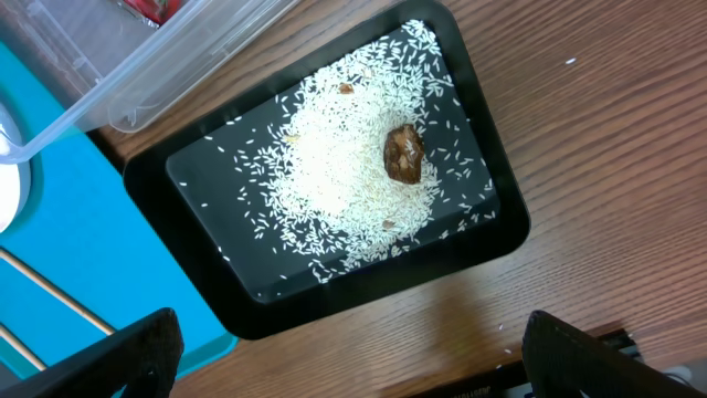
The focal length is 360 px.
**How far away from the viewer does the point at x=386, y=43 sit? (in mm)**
Around 256 millimeters

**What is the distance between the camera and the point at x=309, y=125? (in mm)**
Around 283 millimeters

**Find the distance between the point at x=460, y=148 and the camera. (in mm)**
Around 276 millimeters

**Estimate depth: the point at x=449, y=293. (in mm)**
Around 328 millimeters

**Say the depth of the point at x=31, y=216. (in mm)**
Around 349 millimeters

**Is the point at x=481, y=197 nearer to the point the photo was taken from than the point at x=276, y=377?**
Yes

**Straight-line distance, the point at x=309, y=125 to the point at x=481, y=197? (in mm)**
Around 149 millimeters

